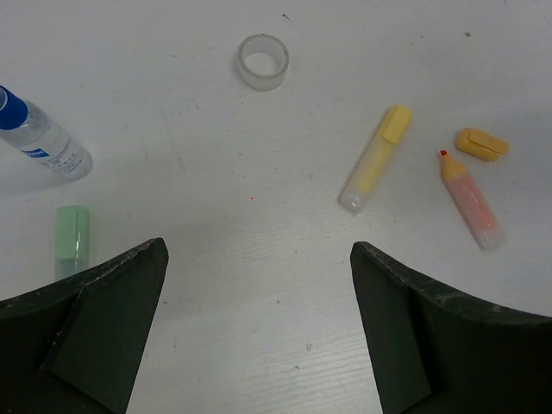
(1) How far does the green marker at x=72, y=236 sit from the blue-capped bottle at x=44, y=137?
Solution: about 0.082 m
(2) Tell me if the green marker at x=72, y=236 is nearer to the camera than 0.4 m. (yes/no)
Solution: yes
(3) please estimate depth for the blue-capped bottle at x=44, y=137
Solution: about 0.232 m
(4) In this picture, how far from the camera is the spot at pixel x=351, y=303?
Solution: about 0.297 m
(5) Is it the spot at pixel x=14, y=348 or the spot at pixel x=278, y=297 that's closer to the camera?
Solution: the spot at pixel x=14, y=348
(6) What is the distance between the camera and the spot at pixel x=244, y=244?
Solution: about 0.300 m
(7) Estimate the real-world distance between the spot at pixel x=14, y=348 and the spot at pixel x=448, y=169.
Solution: about 0.350 m
